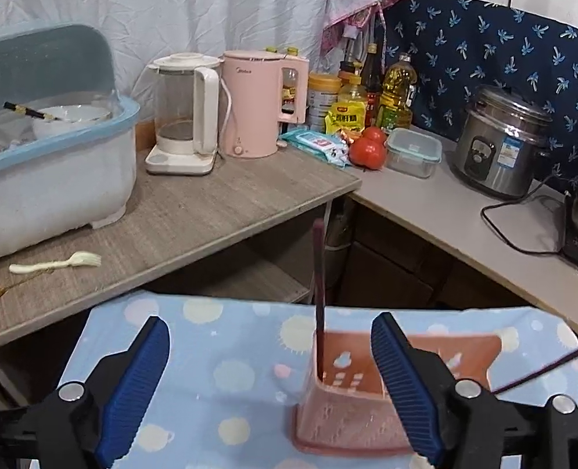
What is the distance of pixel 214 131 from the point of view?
26.11 inches

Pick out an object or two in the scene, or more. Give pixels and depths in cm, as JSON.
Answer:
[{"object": "cream spoon", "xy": [55, 264], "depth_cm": 42.9}, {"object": "blue dotted cloth", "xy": [209, 404], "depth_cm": 36.4}, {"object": "blue-rimmed dish rack", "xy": [24, 194], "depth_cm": 37.4}, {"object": "small gold spoon", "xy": [0, 292], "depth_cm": 36.8}]

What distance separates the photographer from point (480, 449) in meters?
0.056

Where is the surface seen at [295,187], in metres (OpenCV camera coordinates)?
(0.013, -0.093, 0.703)

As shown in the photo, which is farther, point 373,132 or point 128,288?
point 373,132

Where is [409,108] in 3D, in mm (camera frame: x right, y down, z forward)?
(372, -380, 1003)

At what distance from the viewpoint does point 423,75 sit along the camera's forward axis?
1.140 meters

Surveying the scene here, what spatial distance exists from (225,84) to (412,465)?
74.6 centimetres

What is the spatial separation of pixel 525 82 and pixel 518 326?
0.816m

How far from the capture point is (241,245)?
3.541ft

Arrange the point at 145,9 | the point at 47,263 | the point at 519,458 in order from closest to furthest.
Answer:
the point at 519,458 → the point at 47,263 → the point at 145,9

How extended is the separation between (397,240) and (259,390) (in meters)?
0.603

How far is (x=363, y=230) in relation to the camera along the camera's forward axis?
0.945m

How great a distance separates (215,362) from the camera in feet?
1.340

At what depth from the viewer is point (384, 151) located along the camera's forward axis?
0.862 metres

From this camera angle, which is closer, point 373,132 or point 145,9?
point 145,9

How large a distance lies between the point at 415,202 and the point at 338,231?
0.850ft

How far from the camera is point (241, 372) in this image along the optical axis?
402 mm
